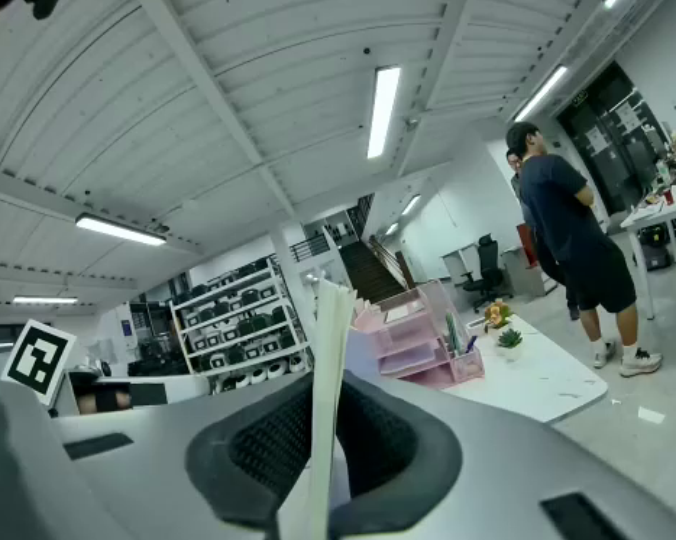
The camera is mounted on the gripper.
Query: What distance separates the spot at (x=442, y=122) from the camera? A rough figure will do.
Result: About 2.73 m.
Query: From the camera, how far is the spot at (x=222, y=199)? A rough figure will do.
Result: About 2.73 m.
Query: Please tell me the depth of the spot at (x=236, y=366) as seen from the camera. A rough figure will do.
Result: About 3.17 m.
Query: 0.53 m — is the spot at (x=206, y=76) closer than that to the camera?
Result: No.
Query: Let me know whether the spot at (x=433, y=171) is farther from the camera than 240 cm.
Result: Yes.
